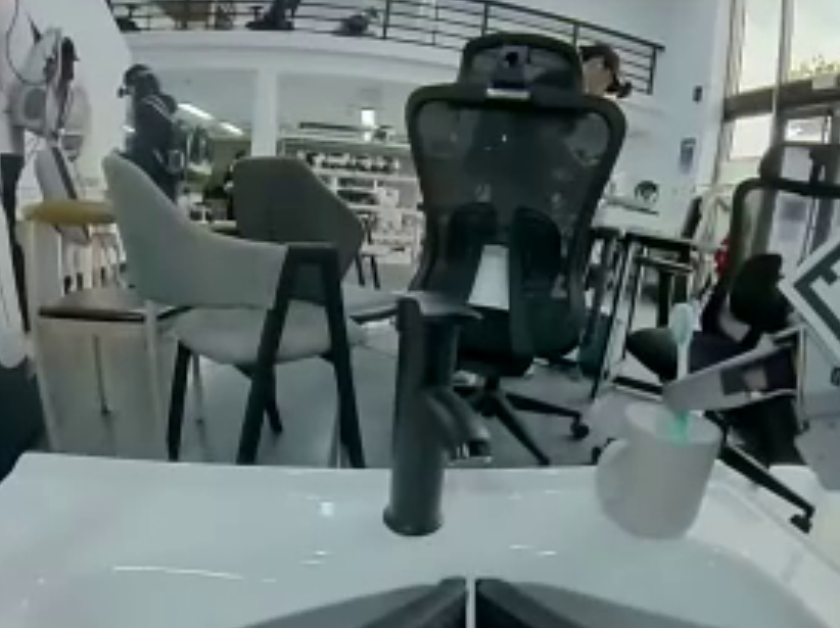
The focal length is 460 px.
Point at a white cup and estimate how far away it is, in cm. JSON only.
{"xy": [654, 476], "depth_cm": 33.3}
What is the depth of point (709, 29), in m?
4.518
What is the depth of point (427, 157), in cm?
111.0
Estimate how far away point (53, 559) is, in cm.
23.5
